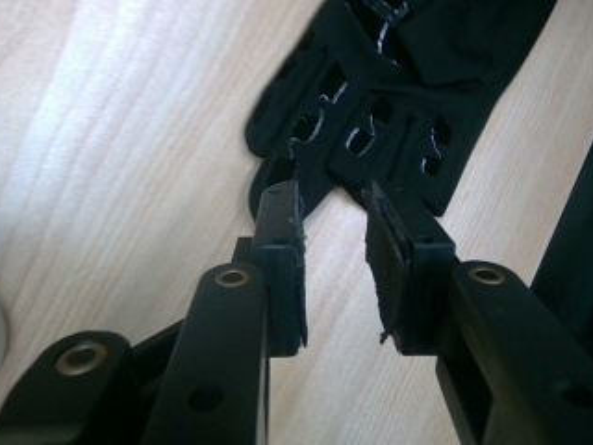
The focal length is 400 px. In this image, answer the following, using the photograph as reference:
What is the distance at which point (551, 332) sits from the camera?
6.0 centimetres

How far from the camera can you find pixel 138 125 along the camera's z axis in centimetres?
17.5

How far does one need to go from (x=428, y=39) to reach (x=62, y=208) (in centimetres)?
18.0

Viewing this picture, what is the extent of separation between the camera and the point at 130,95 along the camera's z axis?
176 millimetres

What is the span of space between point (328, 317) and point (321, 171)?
6.6 cm

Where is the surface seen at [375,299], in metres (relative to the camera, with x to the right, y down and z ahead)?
(0.037, 0.036, 0.186)

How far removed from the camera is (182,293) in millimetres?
172

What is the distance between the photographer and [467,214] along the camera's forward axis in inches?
7.80

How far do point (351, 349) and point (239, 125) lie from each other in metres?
0.114

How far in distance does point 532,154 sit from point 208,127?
166 mm

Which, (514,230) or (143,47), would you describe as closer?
(143,47)

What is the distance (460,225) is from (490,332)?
146 mm

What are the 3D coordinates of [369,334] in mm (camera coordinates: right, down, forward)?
(34, 52, 185)

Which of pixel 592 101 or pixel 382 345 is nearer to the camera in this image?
pixel 382 345

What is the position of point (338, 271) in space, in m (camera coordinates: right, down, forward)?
(0.019, 0.023, 0.185)

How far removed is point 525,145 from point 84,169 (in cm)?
21.3

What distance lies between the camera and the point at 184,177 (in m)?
0.177

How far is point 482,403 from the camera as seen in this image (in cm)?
6.9

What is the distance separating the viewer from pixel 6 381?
0.520 feet

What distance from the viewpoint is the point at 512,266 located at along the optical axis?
0.200 m

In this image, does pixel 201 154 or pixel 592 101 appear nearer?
pixel 201 154
